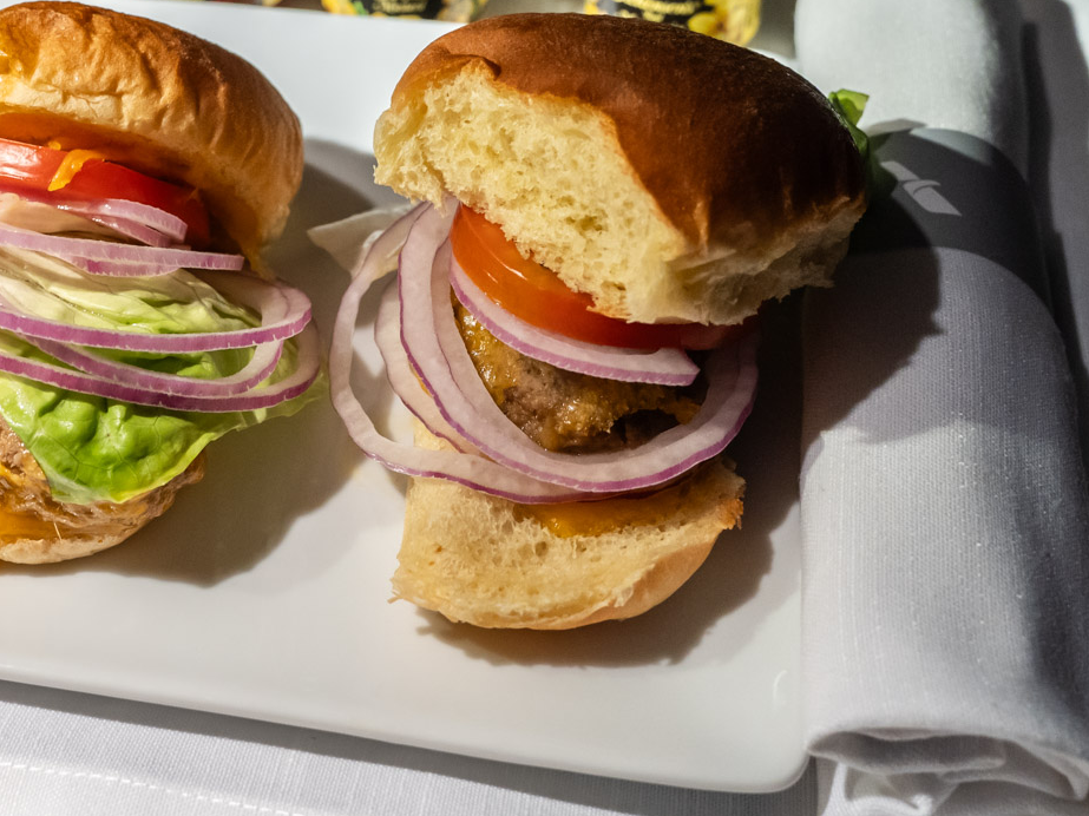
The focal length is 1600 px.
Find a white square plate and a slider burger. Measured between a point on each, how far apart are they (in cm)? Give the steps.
White square plate: at (325, 550), depth ≈ 28.9 cm
Slider burger: at (585, 301), depth ≈ 28.3 cm
Offset across the image ≈ 6.5 cm
Depth offset = 28.9 - 28.3 = 0.6 cm
Straight-line distance = √(offset across the image² + depth offset²) = √(6.5² + 0.6²) = 6.5 cm
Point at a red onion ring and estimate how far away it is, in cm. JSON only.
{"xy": [66, 373], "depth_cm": 28.7}
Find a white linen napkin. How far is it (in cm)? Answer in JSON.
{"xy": [113, 751], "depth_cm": 27.0}
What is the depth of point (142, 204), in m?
0.299
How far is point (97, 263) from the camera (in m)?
0.295
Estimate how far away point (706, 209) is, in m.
0.259
